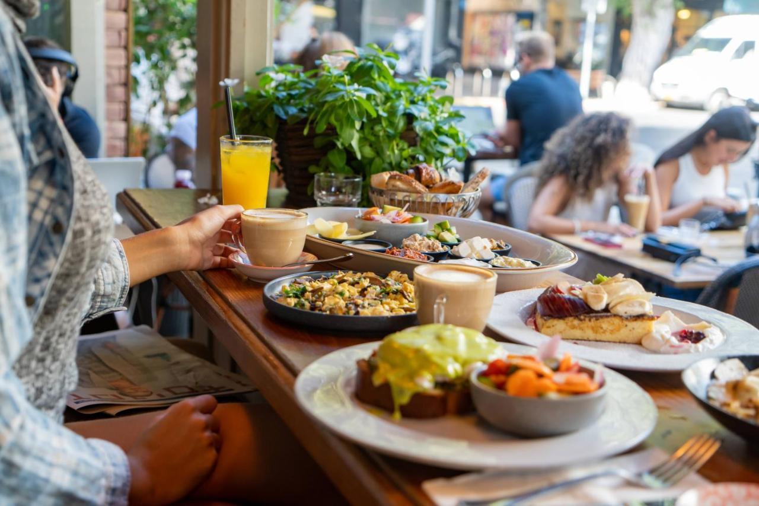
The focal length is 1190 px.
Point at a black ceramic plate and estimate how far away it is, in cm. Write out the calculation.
Position in the image: (330, 319)
Opposite edges: (263, 296), (415, 324)
Apparent span = √((415 − 263)² + (324 − 296)²) = 155 px
Actual span ≈ 15.9 cm
Depth = focal length × actual span ÷ apparent span = 1190 × 15.9 ÷ 155 = 122.1 cm
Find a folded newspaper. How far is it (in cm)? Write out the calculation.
Position in the image: (143, 373)
Opposite edges: (78, 368), (249, 382)
Apparent span = √((249 − 78)² + (382 − 368)²) = 172 px
Actual span ≈ 23.2 cm
Depth = focal length × actual span ÷ apparent span = 1190 × 23.2 ÷ 172 = 160.5 cm
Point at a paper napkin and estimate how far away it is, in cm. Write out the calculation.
Position in the image: (565, 496)
Opposite edges: (424, 489), (707, 480)
Apparent span = √((707 − 424)² + (489 − 480)²) = 283 px
Actual span ≈ 22.3 cm
Depth = focal length × actual span ÷ apparent span = 1190 × 22.3 ÷ 283 = 93.8 cm
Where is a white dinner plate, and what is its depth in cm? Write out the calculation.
Position in the image: (465, 430)
Opposite edges: (301, 406), (641, 440)
Apparent span = √((641 − 301)² + (440 − 406)²) = 342 px
Actual span ≈ 28.5 cm
Depth = focal length × actual span ÷ apparent span = 1190 × 28.5 ÷ 342 = 99.2 cm
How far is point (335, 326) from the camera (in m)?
1.22
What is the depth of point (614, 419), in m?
1.01
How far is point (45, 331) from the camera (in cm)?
105.4
